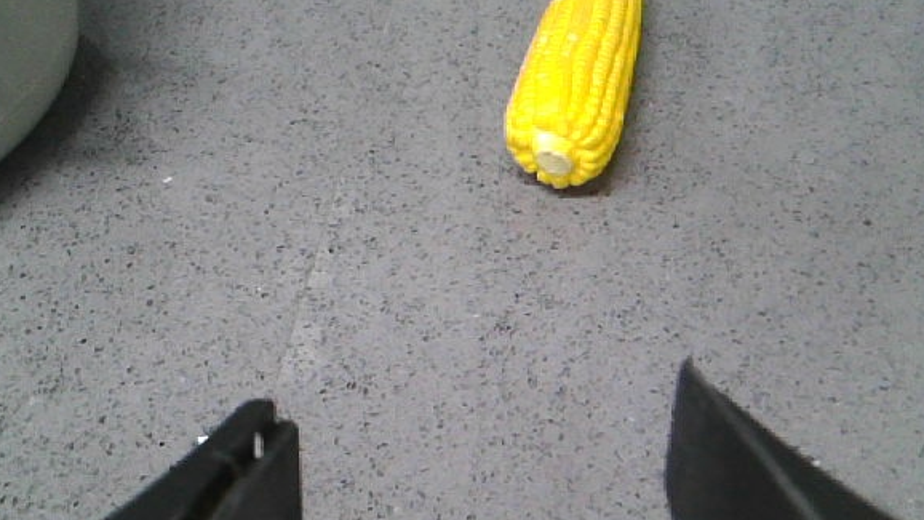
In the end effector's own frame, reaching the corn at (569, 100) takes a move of two inches right, zero inches up and nine inches forward.
